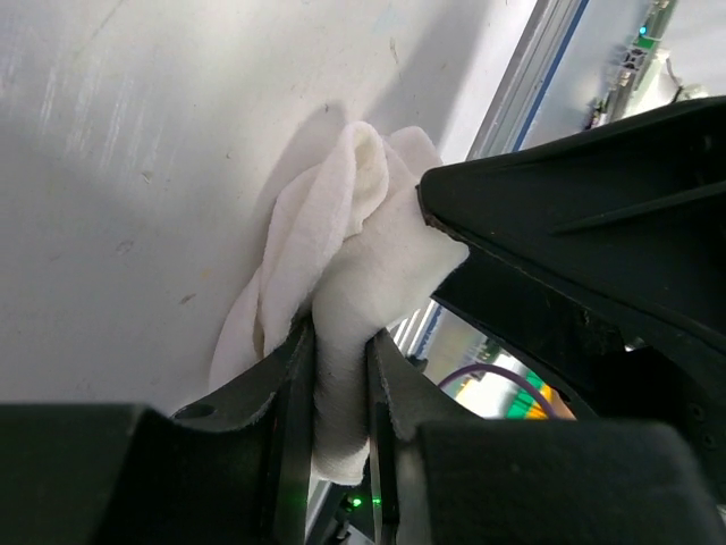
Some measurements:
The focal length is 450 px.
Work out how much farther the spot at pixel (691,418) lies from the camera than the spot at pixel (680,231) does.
1.1 inches

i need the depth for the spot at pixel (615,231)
4.4 inches

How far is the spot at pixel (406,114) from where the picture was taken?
6.2 inches

